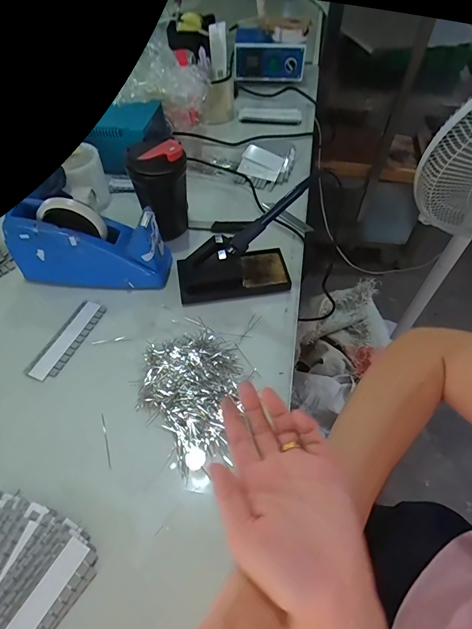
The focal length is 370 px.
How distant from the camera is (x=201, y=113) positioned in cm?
71.9

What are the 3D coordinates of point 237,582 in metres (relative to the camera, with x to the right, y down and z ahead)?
(0.001, 0.177, 0.246)

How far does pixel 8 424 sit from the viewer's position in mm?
429

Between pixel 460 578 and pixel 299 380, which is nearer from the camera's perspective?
pixel 460 578

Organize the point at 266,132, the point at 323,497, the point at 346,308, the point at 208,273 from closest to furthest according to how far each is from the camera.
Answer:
the point at 323,497 < the point at 208,273 < the point at 266,132 < the point at 346,308

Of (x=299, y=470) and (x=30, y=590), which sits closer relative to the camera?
(x=299, y=470)

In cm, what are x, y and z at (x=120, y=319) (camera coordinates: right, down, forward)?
(-16.1, 0.8, 51.7)

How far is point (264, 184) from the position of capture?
2.233ft

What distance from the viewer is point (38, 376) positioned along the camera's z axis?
1.518ft

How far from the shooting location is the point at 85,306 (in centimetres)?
52.8

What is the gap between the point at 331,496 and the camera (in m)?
0.256

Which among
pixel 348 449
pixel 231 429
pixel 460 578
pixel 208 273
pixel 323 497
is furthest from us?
pixel 208 273

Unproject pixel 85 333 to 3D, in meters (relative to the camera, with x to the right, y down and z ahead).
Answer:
(-0.203, 0.026, 0.501)

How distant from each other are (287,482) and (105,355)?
12.04 inches

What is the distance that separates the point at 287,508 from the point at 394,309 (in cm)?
134.6

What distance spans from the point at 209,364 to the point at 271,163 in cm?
43.9

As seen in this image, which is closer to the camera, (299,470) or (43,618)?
(299,470)

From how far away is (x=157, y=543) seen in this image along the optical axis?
0.360m

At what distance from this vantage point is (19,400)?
446 mm

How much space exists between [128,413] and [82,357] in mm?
105

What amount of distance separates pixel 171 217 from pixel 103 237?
11.8 centimetres

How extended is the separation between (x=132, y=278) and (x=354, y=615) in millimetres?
453

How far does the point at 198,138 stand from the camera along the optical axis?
30.78 inches
